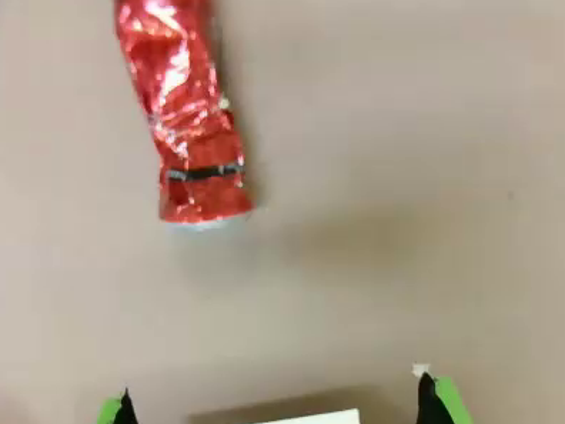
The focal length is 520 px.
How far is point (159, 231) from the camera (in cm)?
30.2
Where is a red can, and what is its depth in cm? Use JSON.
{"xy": [187, 97], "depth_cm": 23.5}
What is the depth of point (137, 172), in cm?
29.2
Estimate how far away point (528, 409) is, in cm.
30.5
